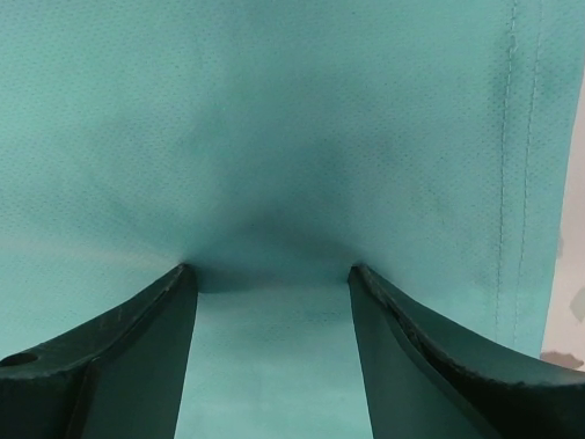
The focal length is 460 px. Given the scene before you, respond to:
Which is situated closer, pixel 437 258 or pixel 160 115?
pixel 160 115

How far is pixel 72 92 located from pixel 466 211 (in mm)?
121

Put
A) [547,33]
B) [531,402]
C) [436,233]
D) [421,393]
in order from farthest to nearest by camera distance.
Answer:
[436,233] → [547,33] → [421,393] → [531,402]

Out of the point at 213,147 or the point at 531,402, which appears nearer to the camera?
the point at 531,402

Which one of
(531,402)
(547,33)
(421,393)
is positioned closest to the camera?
(531,402)

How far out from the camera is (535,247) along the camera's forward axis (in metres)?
0.15

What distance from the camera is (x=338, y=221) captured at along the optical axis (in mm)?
142

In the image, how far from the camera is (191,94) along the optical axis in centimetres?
12.4

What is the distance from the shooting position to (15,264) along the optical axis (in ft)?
0.48

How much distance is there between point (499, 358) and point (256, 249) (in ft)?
0.28

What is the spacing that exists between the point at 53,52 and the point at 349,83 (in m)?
0.08

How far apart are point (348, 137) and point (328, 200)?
0.02 m

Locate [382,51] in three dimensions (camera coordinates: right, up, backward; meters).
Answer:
(0.024, 0.044, -0.121)

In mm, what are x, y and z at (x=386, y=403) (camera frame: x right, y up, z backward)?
(21, -42, -105)

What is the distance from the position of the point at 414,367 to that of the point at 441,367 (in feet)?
0.04

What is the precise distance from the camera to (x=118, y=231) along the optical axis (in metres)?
0.14

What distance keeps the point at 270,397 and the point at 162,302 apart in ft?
0.29

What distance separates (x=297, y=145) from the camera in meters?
0.13

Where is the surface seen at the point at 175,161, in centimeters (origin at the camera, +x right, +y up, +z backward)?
(-3.4, 1.7, -13.2)

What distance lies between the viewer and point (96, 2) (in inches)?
4.47

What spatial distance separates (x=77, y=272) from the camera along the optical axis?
0.15 m

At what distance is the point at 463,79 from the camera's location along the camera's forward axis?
125 millimetres

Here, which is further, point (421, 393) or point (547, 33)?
point (547, 33)
